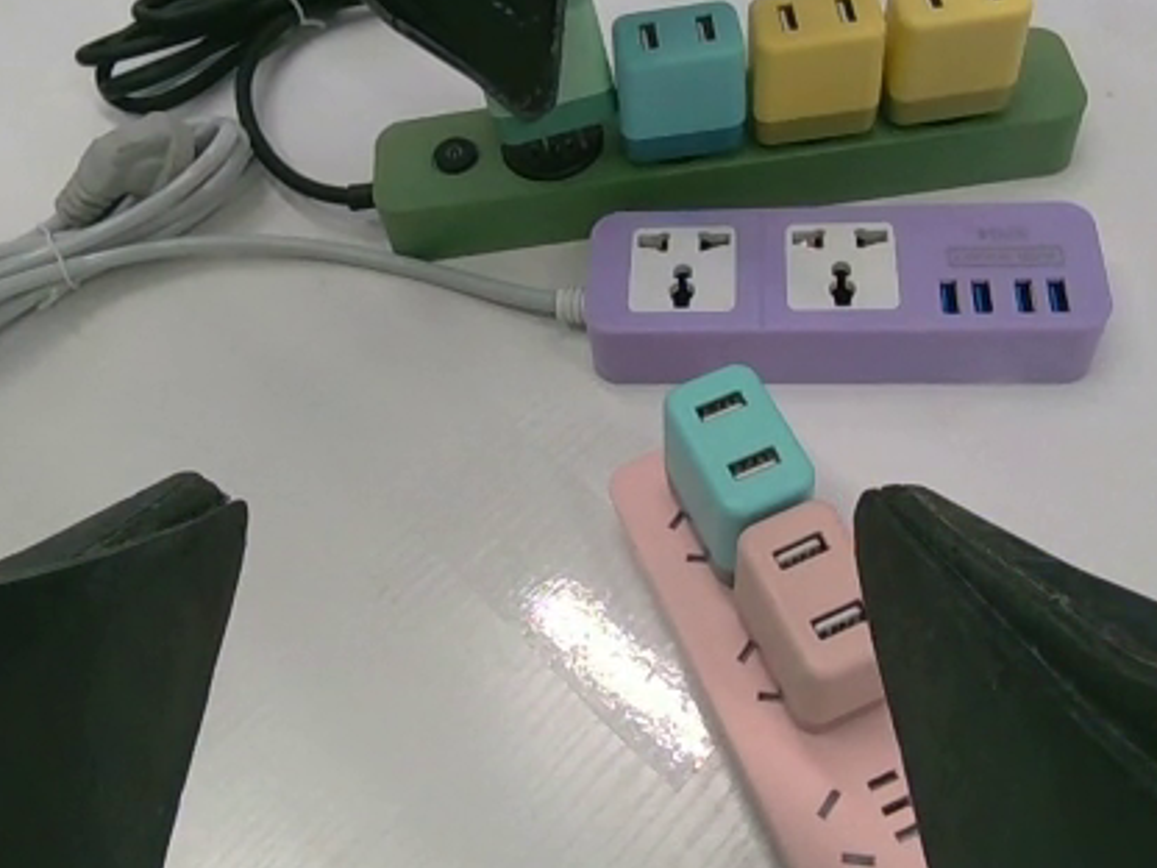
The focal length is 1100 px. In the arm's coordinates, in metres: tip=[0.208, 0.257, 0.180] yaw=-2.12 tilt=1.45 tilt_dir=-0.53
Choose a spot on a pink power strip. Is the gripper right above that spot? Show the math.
Pink power strip: pixel (832, 797)
Spot straight below the gripper: (654, 786)
Offset right in the image: about 0.044 m
Offset up in the image: about -0.011 m
Image right, in the arm's axes = (cos(yaw), sin(yaw)) = (cos(-2.12), sin(-2.12)) = (-0.522, -0.853)
Image up, in the arm's axes = (-sin(yaw), cos(yaw)) = (0.853, -0.522)
Move = offset right * image right + offset up * image up = 0.044 * (-0.522, -0.853) + (-0.011) * (0.853, -0.522) = (-0.032, -0.032) m
Goal = tip + move = (0.208, 0.257) + (-0.032, -0.032) = (0.176, 0.225) m
Distance to move = sqrt((-0.032)^2 + (-0.032)^2) = 0.045 m
Lined up (within 0.02 m)? 0.045 >= 0.02, so no
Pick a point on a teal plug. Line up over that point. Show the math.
Teal plug: pixel (741, 468)
Spot straight below the gripper: (654, 786)
Offset right in the image: about 0.029 m
Offset up in the image: about 0.056 m
Image right, in the arm's axes = (cos(yaw), sin(yaw)) = (cos(-2.12), sin(-2.12)) = (-0.522, -0.853)
Image up, in the arm's axes = (-sin(yaw), cos(yaw)) = (0.853, -0.522)
Move = offset right * image right + offset up * image up = 0.029 * (-0.522, -0.853) + 0.056 * (0.853, -0.522) = (0.033, -0.054) m
Goal = tip + move = (0.208, 0.257) + (0.033, -0.054) = (0.241, 0.203) m
Distance to move = sqrt(0.033^2 + (-0.054)^2) = 0.063 m
Lined up to begin with (within 0.02 m)? 0.063 >= 0.02, so no
